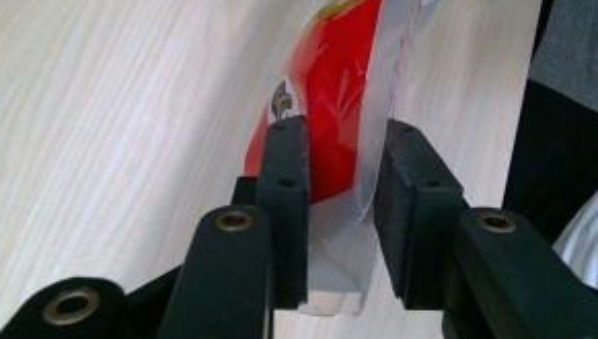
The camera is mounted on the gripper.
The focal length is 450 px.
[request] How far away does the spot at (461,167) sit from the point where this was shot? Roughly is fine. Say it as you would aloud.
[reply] Fourteen inches.
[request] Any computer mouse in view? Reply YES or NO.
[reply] NO.
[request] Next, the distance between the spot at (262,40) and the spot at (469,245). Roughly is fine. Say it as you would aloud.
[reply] Thirteen inches.
